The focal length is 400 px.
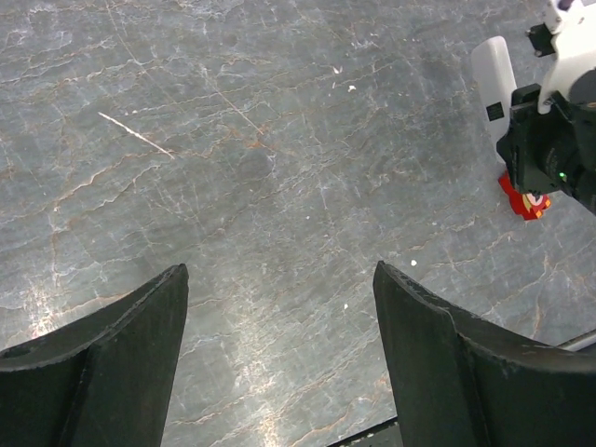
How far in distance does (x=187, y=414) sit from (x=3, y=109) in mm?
284

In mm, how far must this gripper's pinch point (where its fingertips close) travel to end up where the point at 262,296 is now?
227

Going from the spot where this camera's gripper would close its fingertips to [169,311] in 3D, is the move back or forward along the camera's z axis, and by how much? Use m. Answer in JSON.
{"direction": "back", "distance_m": 0.027}

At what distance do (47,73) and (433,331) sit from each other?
13.87 inches

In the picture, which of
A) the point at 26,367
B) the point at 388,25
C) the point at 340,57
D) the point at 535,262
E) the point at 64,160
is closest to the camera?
the point at 26,367

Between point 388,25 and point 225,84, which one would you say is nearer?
point 225,84

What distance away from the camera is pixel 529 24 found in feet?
1.911

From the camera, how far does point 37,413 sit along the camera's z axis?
0.197 ft

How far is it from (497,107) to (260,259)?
28.5 cm

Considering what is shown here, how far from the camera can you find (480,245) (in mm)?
492

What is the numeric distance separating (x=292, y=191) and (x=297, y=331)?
5.28 inches

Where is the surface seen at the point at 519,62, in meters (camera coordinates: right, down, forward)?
(0.307, -0.224, 0.561)

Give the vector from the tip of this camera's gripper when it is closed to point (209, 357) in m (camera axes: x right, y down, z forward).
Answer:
(-0.070, 0.096, 0.195)

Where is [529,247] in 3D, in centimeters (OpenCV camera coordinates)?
(30.1, 3.1, 52.7)

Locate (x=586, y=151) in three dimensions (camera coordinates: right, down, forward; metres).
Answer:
(0.182, -0.046, 0.256)

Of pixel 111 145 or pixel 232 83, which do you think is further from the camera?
pixel 232 83

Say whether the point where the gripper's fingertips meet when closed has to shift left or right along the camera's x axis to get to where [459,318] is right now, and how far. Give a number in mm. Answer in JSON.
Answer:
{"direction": "right", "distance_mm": 45}

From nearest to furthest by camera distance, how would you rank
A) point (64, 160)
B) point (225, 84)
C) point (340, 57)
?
point (64, 160) → point (225, 84) → point (340, 57)

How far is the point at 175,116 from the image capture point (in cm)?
35.5

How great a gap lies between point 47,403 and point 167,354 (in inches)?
2.39

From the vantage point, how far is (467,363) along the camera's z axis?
3.13 inches

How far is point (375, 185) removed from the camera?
43.7 cm

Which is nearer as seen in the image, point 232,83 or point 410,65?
point 232,83

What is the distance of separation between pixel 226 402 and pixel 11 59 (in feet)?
1.084

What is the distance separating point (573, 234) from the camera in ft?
1.863

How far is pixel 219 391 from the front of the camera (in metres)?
0.344

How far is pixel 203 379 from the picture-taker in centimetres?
33.9
